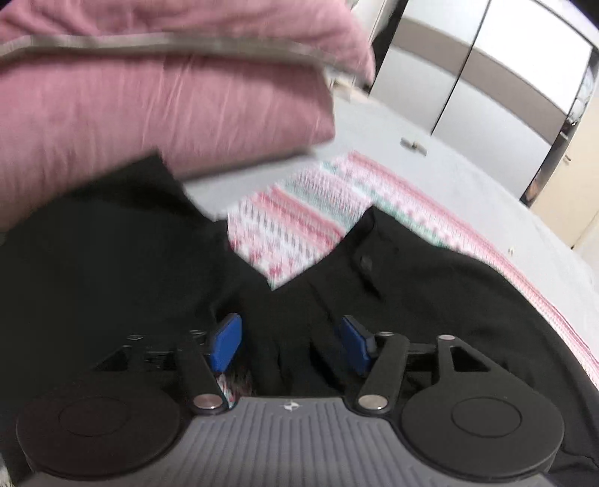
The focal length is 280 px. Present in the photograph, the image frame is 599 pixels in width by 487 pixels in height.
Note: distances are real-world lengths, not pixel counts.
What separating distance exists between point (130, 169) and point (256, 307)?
18.8 centimetres

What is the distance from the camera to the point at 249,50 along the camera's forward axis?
252 mm

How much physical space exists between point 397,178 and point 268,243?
39.0 cm

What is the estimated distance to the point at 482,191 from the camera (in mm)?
774

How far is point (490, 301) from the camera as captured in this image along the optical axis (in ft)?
1.131

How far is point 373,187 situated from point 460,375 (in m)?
0.461

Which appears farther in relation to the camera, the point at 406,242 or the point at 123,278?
the point at 406,242

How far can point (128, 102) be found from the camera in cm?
20.5

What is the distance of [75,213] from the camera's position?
0.671 feet

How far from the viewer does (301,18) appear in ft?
0.784

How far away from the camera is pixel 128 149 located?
0.761 ft

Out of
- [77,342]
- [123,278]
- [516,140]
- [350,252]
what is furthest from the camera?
[516,140]

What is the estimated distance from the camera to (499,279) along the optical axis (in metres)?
0.378

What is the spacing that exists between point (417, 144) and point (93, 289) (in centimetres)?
97.8

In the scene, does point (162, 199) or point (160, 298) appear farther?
point (162, 199)

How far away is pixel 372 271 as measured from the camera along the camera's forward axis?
0.307 metres

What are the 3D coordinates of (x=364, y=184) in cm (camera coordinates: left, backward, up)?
(-12.9, -48.4, 13.0)

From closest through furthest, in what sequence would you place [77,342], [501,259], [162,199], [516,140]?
[77,342] → [162,199] → [501,259] → [516,140]

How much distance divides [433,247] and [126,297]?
40.0 centimetres

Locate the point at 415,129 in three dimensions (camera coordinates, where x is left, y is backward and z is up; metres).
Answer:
(-0.557, -1.086, 0.575)

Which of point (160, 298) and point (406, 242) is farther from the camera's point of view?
point (406, 242)

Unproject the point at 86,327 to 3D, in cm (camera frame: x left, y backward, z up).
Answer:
(16.1, -16.5, -5.6)

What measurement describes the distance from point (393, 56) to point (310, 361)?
214.8cm
